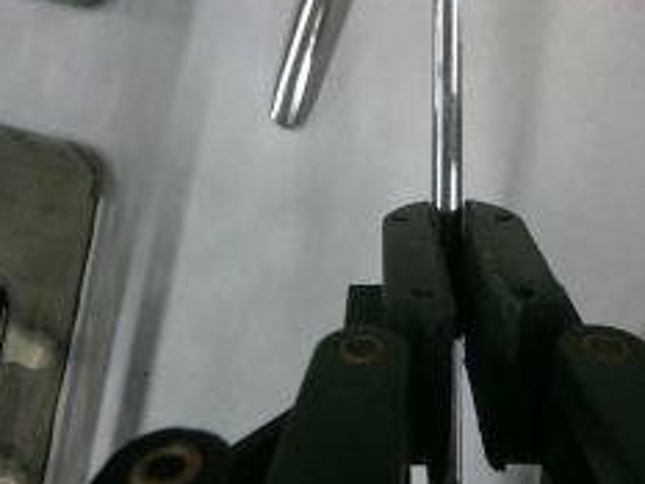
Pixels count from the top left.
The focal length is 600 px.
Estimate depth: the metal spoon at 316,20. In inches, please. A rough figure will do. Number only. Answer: 6
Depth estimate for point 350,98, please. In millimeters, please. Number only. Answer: 162
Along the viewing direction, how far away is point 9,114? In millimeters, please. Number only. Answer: 187
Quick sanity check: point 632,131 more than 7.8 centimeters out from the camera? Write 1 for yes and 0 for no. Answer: 1
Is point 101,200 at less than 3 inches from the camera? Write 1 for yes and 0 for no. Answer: 0
